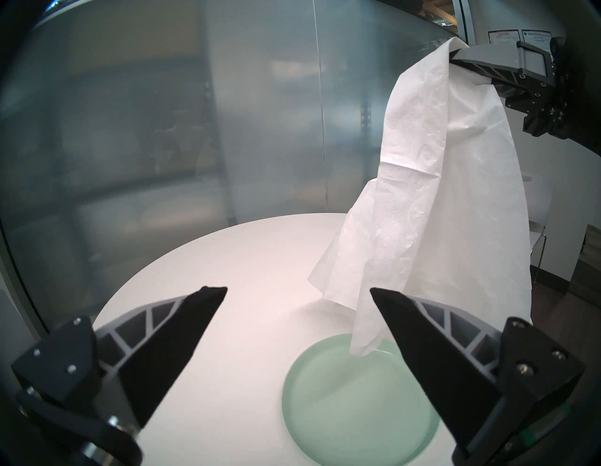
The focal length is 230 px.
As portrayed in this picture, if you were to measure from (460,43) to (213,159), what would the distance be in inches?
34.73

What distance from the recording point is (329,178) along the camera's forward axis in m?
1.11

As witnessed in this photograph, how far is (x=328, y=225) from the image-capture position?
2.686 feet

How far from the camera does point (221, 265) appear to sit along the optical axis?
0.62 meters

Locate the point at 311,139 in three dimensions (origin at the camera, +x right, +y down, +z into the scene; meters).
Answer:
(0.058, -0.424, 1.002)

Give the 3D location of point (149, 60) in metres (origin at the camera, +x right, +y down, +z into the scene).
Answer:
(-0.525, -0.605, 0.655)

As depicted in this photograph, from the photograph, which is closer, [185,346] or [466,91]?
[185,346]

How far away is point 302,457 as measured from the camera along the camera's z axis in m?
0.21

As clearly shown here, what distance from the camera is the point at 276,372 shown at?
31.3cm

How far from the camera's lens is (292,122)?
94.2cm

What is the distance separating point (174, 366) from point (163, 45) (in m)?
1.02

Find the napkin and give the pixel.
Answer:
(432, 201)

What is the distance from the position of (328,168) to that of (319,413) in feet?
3.27

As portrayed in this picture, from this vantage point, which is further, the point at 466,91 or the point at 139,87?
the point at 139,87

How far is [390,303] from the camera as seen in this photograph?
0.09 meters

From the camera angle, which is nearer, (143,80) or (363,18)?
(143,80)

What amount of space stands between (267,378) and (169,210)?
0.79m

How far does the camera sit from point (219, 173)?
901 mm
